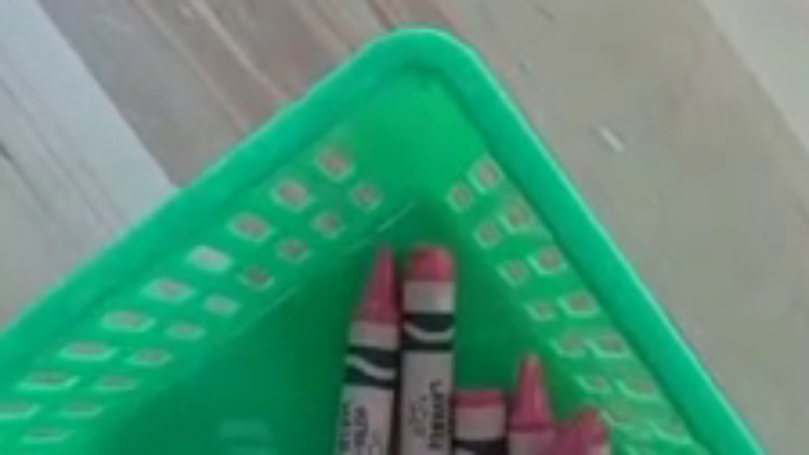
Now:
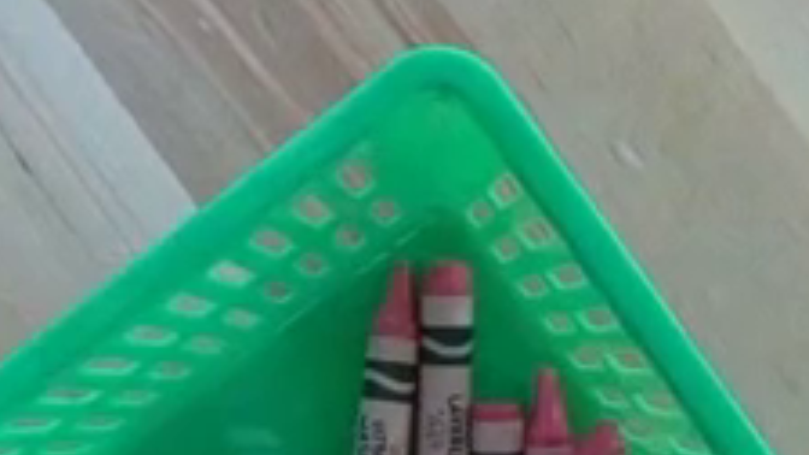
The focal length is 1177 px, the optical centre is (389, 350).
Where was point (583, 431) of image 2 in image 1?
[565, 417]
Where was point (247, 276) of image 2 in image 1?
[226, 261]
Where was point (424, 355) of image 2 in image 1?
[405, 341]
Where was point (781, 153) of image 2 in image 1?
[764, 139]
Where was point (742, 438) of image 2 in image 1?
[722, 423]
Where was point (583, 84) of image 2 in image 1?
[565, 69]
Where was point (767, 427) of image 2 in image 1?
[749, 414]
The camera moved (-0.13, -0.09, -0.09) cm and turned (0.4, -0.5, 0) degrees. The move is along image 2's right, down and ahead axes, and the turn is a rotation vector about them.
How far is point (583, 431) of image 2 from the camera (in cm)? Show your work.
In image 1: (565, 417)
Lens distortion: small
Corrected for the turn = (565, 417) rotated by (-0.4, 0.5, 0) degrees = (576, 425)
Shift in x = 576 - 583 = -7 px, too small to triangulate
Estimated depth ≈ 19.2 cm
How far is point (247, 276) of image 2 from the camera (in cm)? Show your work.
In image 1: (226, 261)
Lens distortion: small
Corrected for the turn = (226, 261) rotated by (-0.4, 0.5, 0) degrees = (237, 269)
Shift in x = 237 - 247 = -10 px
Pixels from centre = 237 - 389 = -152 px
Depth = (focal length · move right - pixels from centre · move ahead) / shift = (1177 · (-0.13) - (-152) · (-0.09)) / (-10) = (-153.01 - 13.68) / (-10) = -166.69 / (-10) = 16.7 cm
